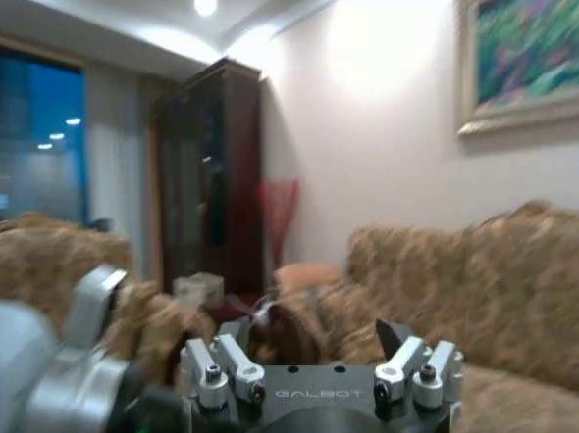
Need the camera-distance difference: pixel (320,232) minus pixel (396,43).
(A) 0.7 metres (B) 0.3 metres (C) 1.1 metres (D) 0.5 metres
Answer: D
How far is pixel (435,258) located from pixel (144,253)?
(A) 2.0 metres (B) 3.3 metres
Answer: B
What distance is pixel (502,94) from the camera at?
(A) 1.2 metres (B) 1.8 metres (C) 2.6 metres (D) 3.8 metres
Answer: B
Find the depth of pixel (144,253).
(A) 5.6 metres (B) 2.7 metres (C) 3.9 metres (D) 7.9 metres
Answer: C
